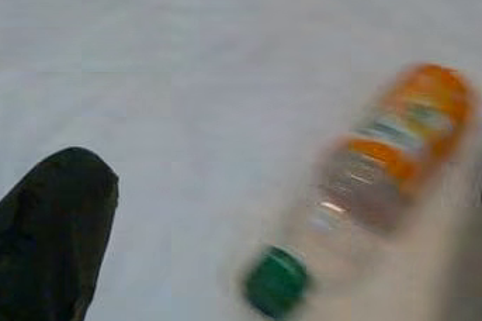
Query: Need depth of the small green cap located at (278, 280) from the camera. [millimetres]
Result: 270 millimetres
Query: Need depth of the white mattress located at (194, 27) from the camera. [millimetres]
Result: 432 millimetres
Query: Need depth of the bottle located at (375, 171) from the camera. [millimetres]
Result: 307 millimetres
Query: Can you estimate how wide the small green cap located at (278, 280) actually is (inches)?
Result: 1 inch
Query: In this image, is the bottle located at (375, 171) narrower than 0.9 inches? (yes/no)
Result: no
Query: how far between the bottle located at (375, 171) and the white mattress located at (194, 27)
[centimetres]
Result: 20 centimetres
